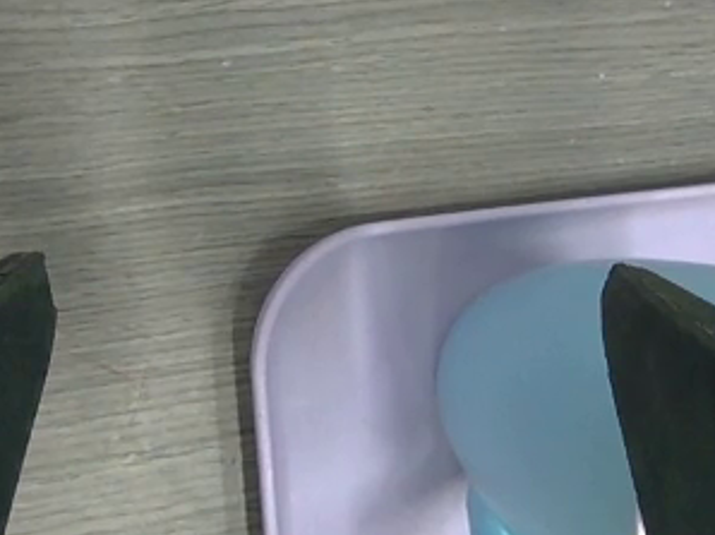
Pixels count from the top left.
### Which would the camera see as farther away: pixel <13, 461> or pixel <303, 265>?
pixel <303, 265>

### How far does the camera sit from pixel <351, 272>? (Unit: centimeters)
24.8

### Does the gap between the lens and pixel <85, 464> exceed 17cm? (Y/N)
Y

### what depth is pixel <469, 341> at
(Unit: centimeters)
24.7

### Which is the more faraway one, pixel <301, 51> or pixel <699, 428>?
pixel <301, 51>

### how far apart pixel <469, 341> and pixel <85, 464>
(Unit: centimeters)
10.1

